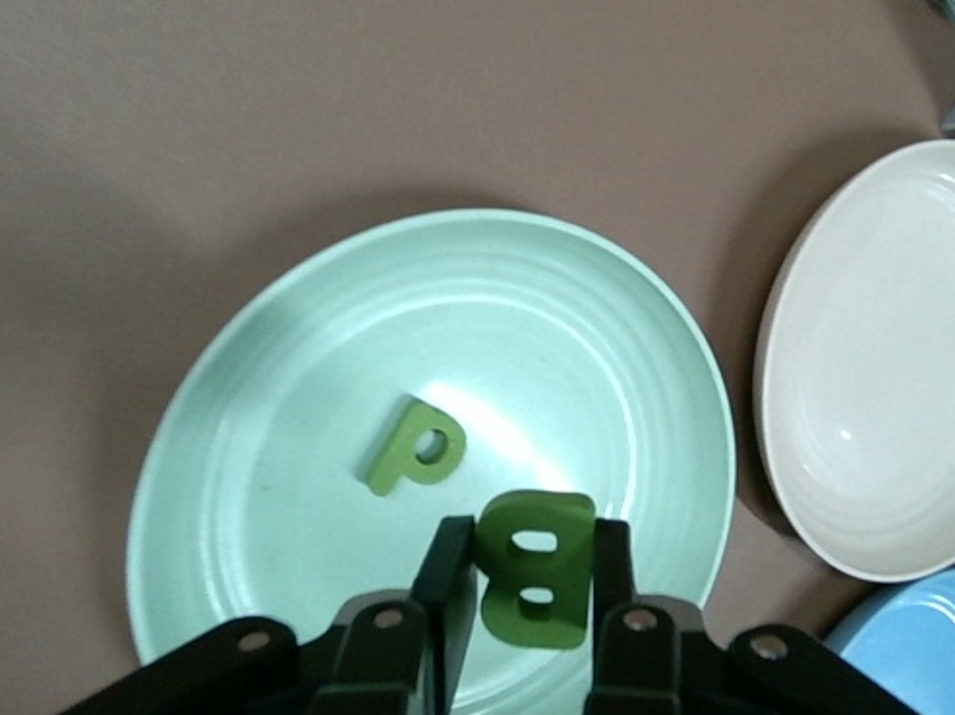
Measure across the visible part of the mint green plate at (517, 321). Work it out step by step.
Real size ≈ 18.3 cm
Opposite edges: (152, 450), (723, 392)
Size in pixels = sqrt((723 - 152)^2 + (450 - 392)^2) = 574 px
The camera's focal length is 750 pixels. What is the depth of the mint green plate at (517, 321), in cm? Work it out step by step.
Distance from the camera = focal length * real size / size in pixels = 750 * 18.3 / 574 = 23.9 cm
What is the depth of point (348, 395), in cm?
23.5
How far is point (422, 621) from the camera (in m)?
0.118
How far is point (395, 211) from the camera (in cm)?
24.1
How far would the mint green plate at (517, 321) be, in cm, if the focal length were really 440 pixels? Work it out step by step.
Distance from the camera = focal length * real size / size in pixels = 440 * 18.3 / 574 = 14.0 cm
